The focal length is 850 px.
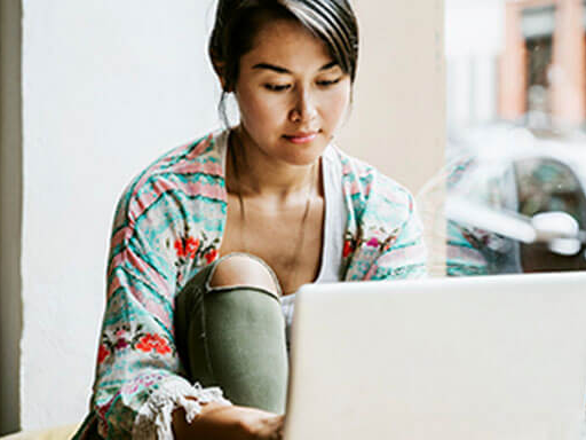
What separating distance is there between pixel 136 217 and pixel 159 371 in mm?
236

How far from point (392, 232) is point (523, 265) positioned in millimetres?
562

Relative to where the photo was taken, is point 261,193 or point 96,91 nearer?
point 261,193

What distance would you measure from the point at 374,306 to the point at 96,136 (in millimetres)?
1076

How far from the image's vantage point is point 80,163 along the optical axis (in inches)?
72.1

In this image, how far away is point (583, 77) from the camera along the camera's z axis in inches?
88.9

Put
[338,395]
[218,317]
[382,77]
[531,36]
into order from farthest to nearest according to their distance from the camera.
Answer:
[531,36], [382,77], [218,317], [338,395]

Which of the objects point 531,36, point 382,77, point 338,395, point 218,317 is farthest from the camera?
point 531,36

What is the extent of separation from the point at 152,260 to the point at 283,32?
367 millimetres

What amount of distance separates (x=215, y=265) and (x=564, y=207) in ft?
3.32

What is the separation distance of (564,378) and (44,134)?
1.25 m

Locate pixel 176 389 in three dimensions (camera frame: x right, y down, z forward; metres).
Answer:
(-0.14, 0.21, 1.07)

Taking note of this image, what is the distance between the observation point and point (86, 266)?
186 cm

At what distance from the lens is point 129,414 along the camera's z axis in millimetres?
1114

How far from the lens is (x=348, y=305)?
901mm

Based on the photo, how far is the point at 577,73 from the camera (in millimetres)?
2237

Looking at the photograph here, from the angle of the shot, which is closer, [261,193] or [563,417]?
[563,417]

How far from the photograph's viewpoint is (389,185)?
1377mm

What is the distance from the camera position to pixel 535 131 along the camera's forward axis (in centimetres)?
206

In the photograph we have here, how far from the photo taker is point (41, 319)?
1864 mm

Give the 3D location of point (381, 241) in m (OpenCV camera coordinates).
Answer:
(0.14, 0.03, 1.31)

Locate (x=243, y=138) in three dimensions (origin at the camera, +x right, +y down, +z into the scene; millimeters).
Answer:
(-74, -122, 1273)

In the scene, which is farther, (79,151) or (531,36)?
(531,36)
